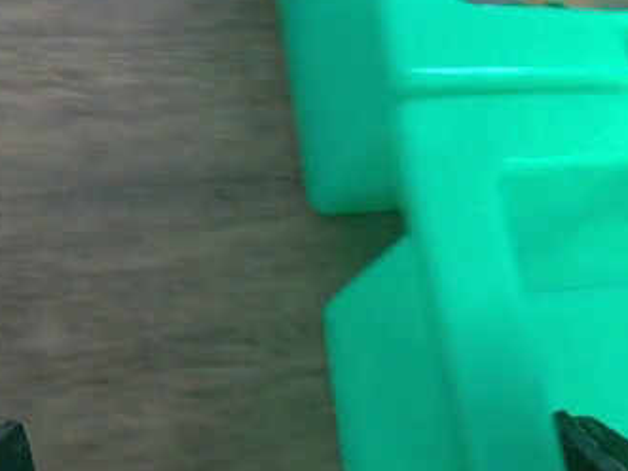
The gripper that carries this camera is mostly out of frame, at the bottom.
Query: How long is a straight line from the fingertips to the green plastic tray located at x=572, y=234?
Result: 69 millimeters
